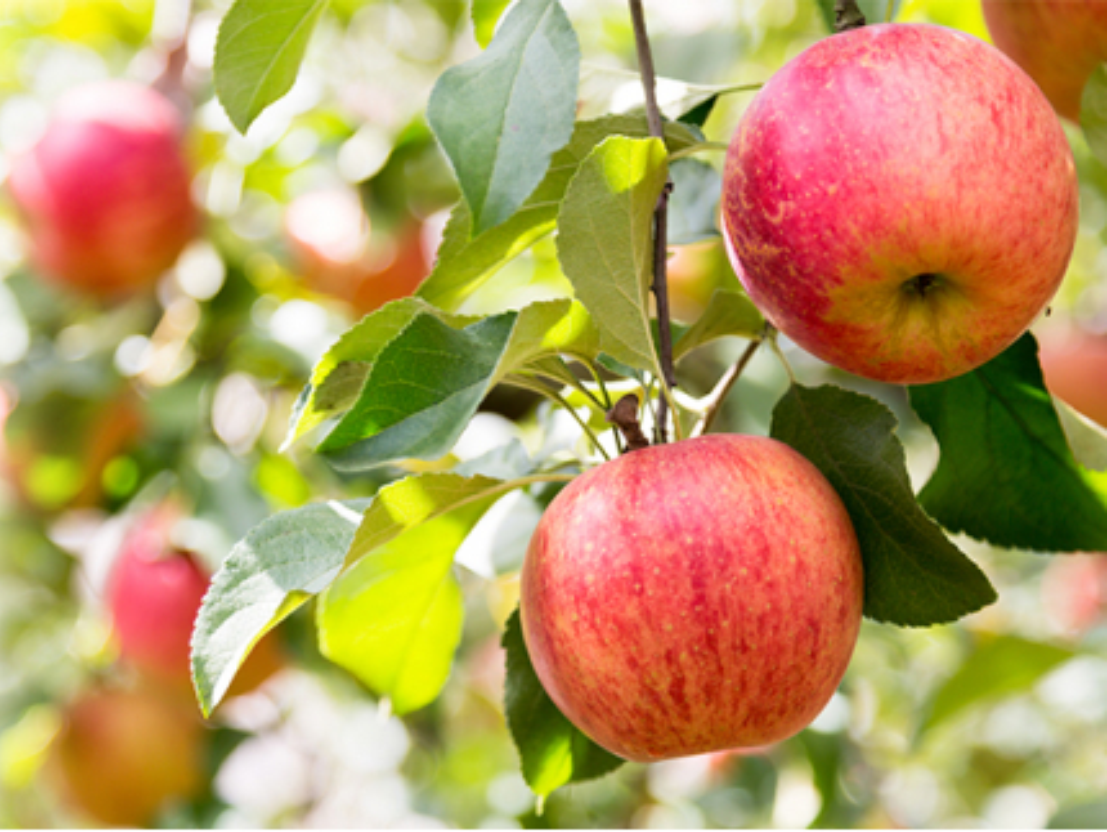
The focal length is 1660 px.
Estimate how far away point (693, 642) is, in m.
0.393
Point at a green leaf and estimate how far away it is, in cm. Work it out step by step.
Location: (446, 379)
Edge pixels: (317, 452), (580, 305)
Size in pixels = √((580 − 317)² + (452 − 305)²) = 301 px
Real size ≈ 7.2 cm
Distance from the camera = focal length × real size / size in pixels = 1660 × 7.2 / 301 = 39.7 cm
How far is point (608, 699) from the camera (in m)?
0.406
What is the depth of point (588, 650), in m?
0.404
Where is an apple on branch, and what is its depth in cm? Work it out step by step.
Location: (902, 202)
Edge pixels: (814, 45), (984, 361)
Size in pixels = √((984 − 814)² + (361 − 45)²) = 359 px
Real size ≈ 8.4 cm
Distance from the camera = focal length × real size / size in pixels = 1660 × 8.4 / 359 = 38.8 cm
